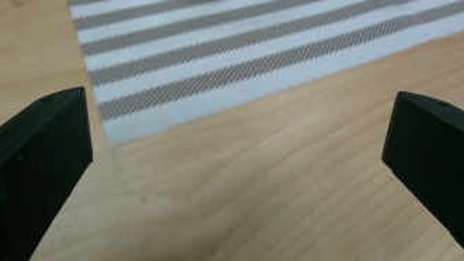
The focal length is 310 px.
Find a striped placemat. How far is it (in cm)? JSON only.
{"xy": [184, 59], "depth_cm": 18.0}
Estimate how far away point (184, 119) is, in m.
0.157
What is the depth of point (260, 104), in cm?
16.6
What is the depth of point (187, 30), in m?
0.195
